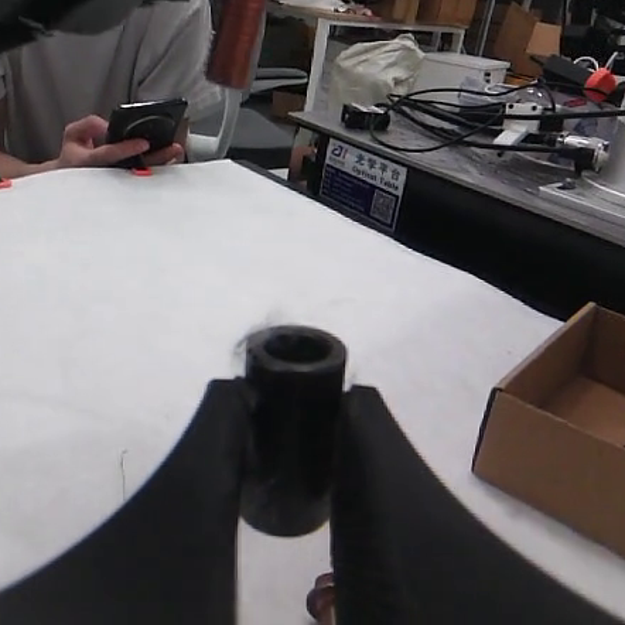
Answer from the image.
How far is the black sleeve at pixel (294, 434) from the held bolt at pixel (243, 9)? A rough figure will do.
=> 8 centimetres
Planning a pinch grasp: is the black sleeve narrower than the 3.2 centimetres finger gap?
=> yes
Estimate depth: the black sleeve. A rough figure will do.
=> 11 centimetres
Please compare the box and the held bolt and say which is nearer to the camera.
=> the held bolt
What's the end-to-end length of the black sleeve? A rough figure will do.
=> 4 centimetres
